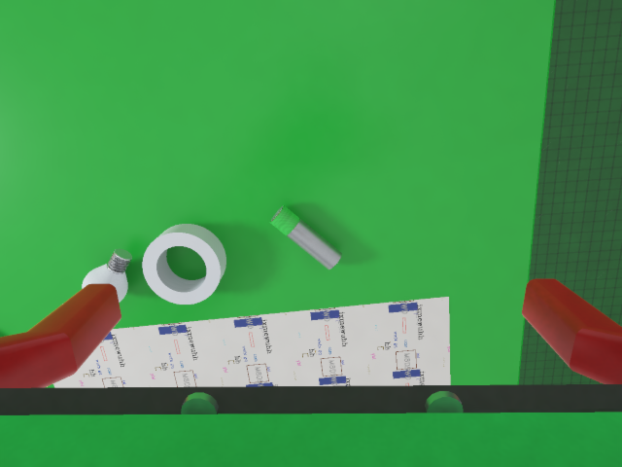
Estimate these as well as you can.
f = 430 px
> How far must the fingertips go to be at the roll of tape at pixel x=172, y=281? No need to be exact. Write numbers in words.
Eight inches
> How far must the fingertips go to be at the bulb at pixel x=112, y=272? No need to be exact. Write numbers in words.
Eight inches
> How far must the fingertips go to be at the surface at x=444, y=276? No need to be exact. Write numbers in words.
Eight inches
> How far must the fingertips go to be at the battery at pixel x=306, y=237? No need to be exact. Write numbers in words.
Six inches
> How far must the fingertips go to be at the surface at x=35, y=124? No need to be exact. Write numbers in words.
Ten inches
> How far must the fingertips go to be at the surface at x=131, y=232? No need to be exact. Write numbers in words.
Eight inches
